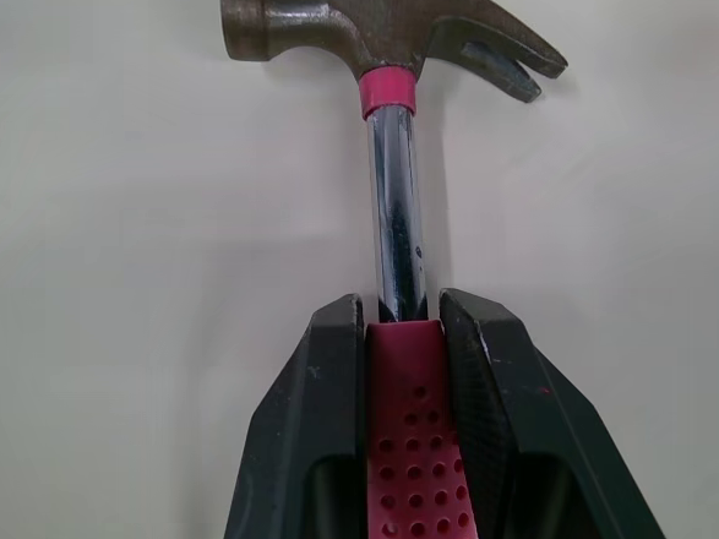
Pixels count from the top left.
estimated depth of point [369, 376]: 8.5 cm.
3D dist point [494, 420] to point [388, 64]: 7.1 cm.
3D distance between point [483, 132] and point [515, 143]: 0.8 cm.
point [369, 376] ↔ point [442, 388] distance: 1.4 cm.
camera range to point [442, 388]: 8.6 cm.
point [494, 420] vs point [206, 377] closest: Point [494, 420].
